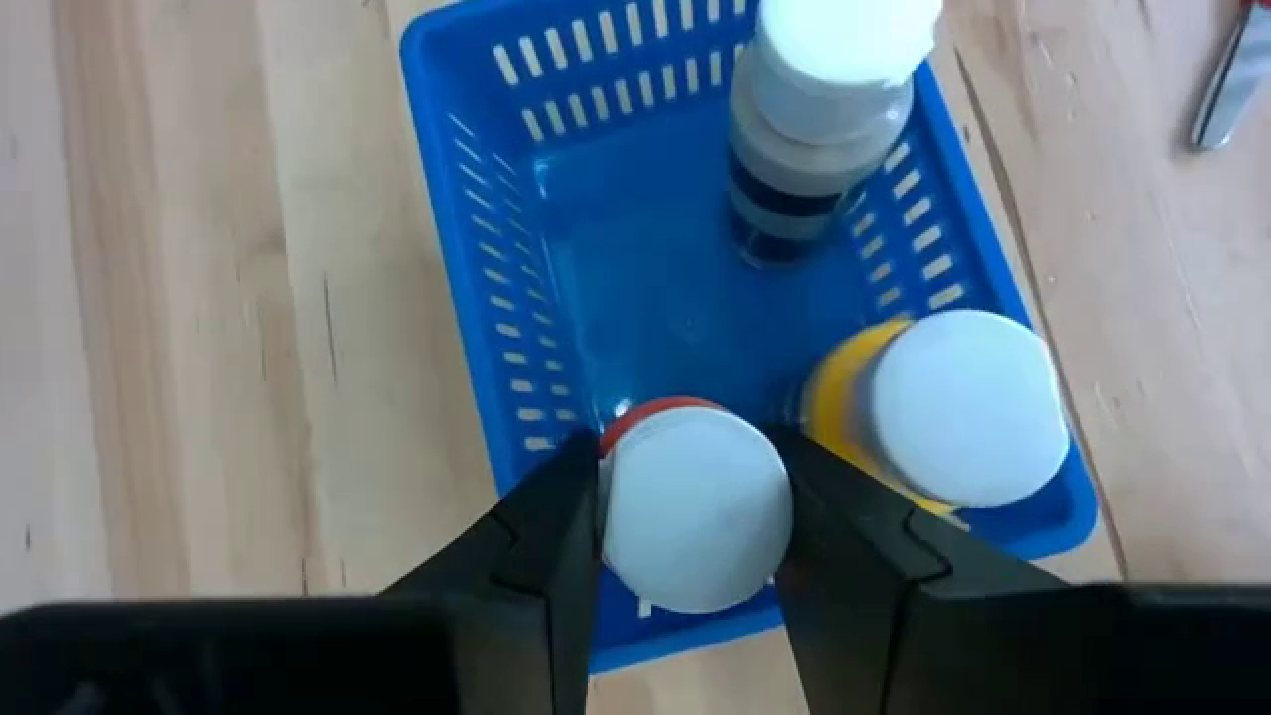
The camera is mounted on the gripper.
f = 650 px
Q: distance between the white cap at (700, 523) and the bottle at (831, 58)?
Approx. 69 millimeters.
Ignore everything else; how wide is the white cap at (700, 523)?
Approx. 25 millimeters.
What's the depth to the white cap at (700, 523)?
Approx. 85 millimeters.
